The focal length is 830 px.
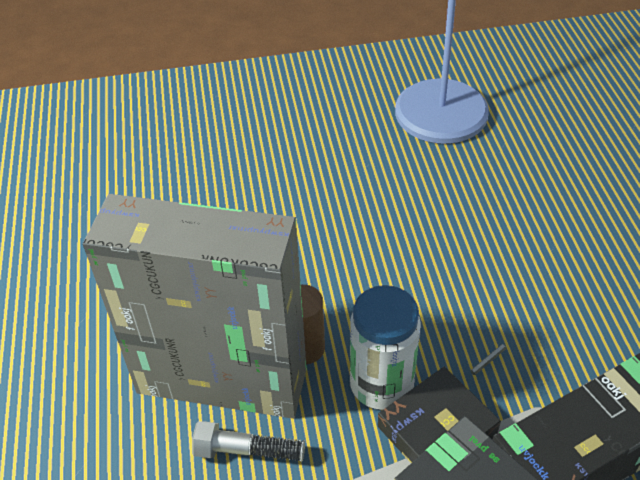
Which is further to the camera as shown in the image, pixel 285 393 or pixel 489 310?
pixel 489 310

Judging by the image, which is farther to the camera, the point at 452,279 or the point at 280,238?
the point at 452,279

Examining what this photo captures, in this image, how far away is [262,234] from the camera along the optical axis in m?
0.655

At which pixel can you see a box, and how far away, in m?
(433, 414), 0.766 m

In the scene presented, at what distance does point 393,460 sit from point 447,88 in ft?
1.759

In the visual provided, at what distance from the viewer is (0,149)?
3.511 ft

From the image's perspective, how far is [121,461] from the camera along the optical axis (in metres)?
0.773

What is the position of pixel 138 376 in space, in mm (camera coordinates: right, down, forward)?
(-174, 131, 794)

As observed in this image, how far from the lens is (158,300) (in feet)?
2.270

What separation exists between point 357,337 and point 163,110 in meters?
0.523

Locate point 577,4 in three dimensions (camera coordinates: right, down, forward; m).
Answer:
(0.796, -0.728, 2.556)

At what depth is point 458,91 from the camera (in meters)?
1.097

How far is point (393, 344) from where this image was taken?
72.3 centimetres

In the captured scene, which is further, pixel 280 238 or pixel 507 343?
pixel 507 343

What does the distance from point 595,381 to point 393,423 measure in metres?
0.183

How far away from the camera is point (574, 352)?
0.840m

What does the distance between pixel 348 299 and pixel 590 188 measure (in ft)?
1.105

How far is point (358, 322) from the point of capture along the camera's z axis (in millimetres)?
721

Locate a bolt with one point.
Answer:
[242,443]
